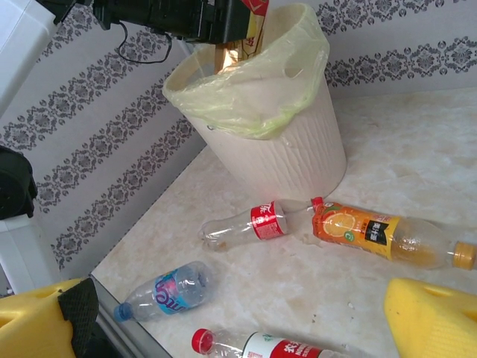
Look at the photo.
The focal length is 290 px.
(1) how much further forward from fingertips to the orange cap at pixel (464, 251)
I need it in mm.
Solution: about 197 millimeters
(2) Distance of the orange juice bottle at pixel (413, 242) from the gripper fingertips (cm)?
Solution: about 35.4 centimeters
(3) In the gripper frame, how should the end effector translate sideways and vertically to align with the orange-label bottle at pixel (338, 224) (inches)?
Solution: right: 5.8 inches, down: 6.7 inches
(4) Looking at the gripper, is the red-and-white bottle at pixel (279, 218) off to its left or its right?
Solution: right
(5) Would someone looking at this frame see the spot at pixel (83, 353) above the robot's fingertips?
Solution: no
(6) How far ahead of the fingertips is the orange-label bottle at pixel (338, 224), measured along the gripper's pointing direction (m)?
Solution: about 0.292 meters
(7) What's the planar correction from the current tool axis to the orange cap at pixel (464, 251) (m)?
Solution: right: 0.261 meters, down: 0.146 meters
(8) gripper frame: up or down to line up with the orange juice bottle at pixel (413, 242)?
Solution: down
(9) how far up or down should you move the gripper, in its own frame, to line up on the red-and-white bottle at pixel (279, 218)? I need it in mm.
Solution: down: 202 millimeters
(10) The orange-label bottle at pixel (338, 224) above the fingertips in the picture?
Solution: yes
